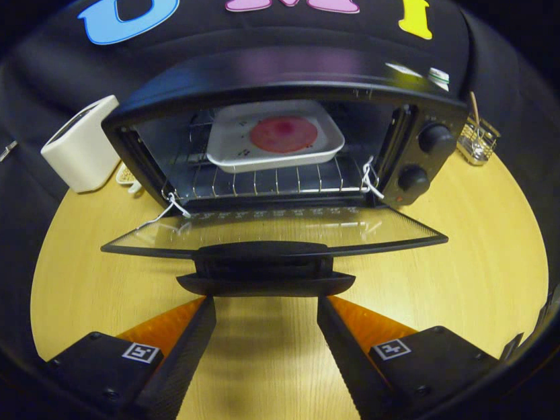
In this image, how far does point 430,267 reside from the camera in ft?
0.727

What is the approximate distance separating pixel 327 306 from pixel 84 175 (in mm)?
489

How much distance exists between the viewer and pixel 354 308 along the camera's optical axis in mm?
121

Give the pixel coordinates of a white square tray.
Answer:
(273, 136)

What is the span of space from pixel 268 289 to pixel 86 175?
1.477ft

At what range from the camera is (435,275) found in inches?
8.43

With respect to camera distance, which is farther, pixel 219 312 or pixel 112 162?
pixel 112 162

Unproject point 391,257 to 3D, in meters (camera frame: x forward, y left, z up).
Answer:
(0.236, -0.135, -0.064)

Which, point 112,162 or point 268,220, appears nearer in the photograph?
point 268,220

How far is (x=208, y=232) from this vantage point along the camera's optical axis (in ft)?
0.875

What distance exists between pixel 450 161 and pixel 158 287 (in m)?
0.553

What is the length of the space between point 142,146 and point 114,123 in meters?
0.045

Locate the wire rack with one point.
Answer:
(263, 179)

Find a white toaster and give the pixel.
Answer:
[81, 145]

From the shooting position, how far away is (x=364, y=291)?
21.5 cm

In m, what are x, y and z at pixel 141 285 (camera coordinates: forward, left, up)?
(0.230, 0.179, -0.113)

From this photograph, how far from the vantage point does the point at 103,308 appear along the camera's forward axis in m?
0.206

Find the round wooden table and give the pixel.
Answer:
(478, 263)

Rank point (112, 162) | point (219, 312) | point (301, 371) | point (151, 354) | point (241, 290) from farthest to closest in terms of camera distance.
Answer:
point (112, 162) → point (219, 312) → point (301, 371) → point (241, 290) → point (151, 354)

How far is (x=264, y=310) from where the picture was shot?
8.29 inches

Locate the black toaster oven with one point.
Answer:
(290, 81)

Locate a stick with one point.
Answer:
(474, 108)

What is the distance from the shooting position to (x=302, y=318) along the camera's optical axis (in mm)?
203
